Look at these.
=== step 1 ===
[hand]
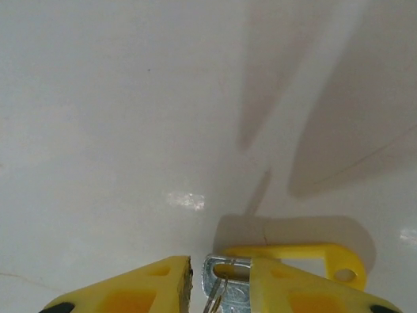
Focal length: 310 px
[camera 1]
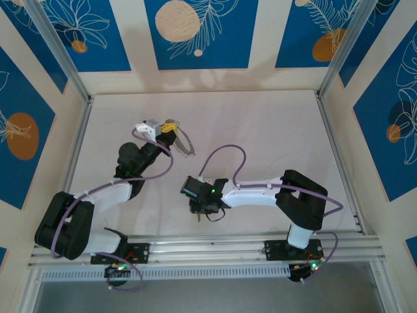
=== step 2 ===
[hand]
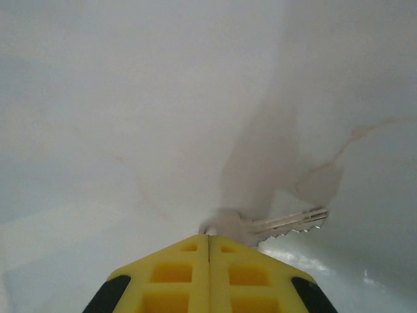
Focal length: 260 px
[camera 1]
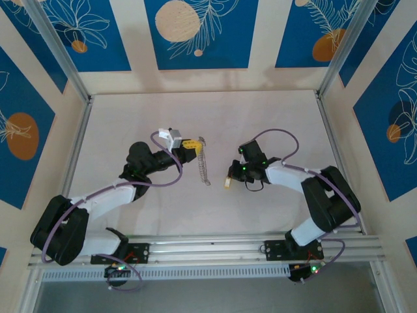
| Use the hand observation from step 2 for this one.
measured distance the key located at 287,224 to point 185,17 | 0.100 m |
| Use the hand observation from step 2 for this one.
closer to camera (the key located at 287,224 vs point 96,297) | Point 96,297 |
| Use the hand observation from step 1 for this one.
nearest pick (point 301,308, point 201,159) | Point 301,308 |
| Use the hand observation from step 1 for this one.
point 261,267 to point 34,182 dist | 0.099 m |
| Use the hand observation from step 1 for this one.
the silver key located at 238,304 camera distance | 0.106 m |
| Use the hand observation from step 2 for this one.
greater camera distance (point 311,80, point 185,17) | Point 185,17 |
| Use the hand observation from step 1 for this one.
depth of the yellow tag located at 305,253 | 0.095 m |
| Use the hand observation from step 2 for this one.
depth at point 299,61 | 0.093 m |
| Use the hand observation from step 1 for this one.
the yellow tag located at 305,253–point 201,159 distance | 0.044 m |
